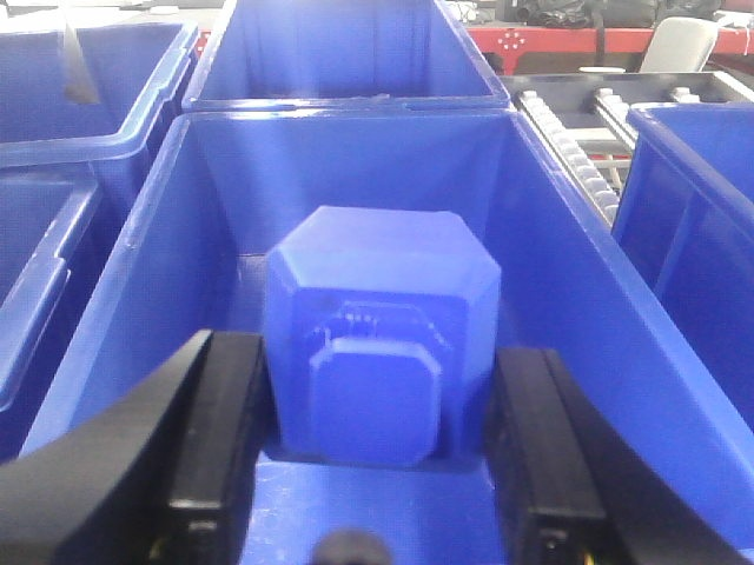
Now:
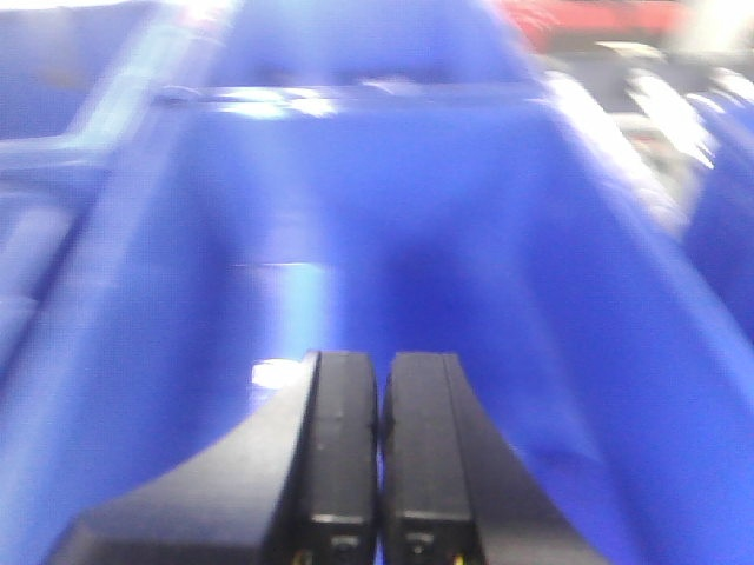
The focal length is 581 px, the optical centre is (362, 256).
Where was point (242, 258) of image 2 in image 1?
[242, 246]
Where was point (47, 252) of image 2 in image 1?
[88, 227]
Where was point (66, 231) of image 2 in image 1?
[100, 213]
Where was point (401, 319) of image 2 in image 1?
hidden
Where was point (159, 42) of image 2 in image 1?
[171, 60]
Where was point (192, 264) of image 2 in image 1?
[202, 245]
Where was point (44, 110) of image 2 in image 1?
[62, 121]
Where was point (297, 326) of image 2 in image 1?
hidden
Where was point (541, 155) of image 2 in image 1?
[498, 153]
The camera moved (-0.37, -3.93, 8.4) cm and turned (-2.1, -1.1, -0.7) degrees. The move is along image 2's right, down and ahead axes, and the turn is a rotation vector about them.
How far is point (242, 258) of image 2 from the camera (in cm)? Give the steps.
In image 1: (242, 246)
Lens distortion: small
Without the rotation = (242, 246) rotated by (2.1, 1.1, 0.7) degrees = (254, 223)
Shift in y = 223 - 258 = -35 px
Pixels from centre = 223 - 256 = -33 px
Depth = (focal length * move down - pixels from centre * move ahead) / shift = (581 * (-3.93) - (-33) * 8.4) / (-35) = (-2283.33 - (-277.2)) / (-35) = -2006.13 / (-35) = 57.3 cm
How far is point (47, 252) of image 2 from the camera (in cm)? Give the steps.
In image 1: (88, 227)
Lens distortion: small
Without the rotation = (88, 227) rotated by (2.1, 1.1, 0.7) degrees = (101, 203)
Shift in x = 101 - 47 = 54 px
Pixels from centre = 101 - 362 = -261 px
Depth = (focal length * move right - pixels from centre * move ahead) / shift = (581 * (-0.37) - (-261) * 8.4) / 54 = (-214.97 - (-2192.4)) / 54 = 1977.43 / 54 = 36.6 cm
